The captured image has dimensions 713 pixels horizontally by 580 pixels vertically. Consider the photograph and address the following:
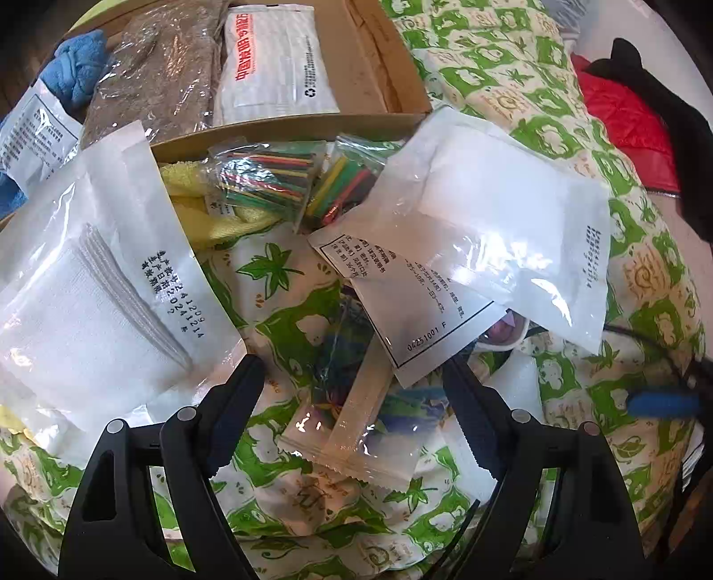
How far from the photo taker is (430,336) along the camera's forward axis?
4.33 inches

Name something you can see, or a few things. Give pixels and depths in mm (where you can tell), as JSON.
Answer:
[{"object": "green-patterned quilt", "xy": [512, 89], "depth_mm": 142}, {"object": "white gauze pack", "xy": [89, 312]}, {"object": "larger white pouch", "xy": [490, 214], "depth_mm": 114}, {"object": "clear packet", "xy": [351, 428]}, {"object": "cardboard box", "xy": [379, 67], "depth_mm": 147}]

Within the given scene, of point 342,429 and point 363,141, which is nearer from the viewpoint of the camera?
point 342,429

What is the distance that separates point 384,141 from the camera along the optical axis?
0.138 metres

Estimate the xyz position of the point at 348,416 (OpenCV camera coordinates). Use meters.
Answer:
(-0.002, 0.055, 0.115)

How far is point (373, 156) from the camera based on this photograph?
0.137 meters

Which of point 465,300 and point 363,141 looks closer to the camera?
point 465,300

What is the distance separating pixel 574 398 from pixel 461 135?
0.181m

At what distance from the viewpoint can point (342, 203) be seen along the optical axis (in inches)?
5.15

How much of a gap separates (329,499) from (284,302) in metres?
0.102

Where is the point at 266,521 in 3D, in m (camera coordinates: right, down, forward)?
(-0.043, 0.114, 0.097)

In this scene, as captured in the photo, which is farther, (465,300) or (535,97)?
(535,97)

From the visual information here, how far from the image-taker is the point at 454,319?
0.362 ft

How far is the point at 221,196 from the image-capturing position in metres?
0.110

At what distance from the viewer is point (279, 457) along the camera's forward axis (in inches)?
4.33

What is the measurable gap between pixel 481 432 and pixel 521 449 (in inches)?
0.62

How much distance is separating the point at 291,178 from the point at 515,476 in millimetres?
138

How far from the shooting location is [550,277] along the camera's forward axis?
0.104 meters
